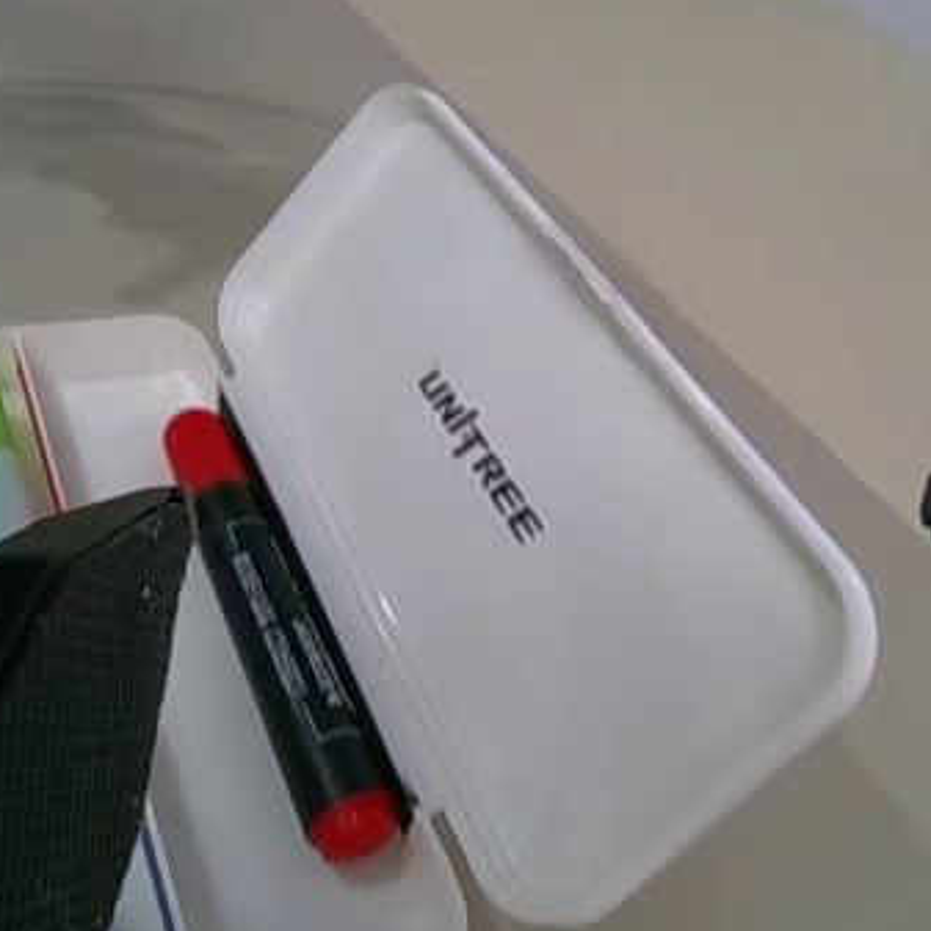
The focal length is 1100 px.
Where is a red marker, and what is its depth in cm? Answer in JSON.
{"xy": [332, 763], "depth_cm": 20.9}
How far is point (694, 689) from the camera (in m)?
0.193
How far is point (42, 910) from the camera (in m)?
0.068
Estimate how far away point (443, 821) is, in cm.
22.0
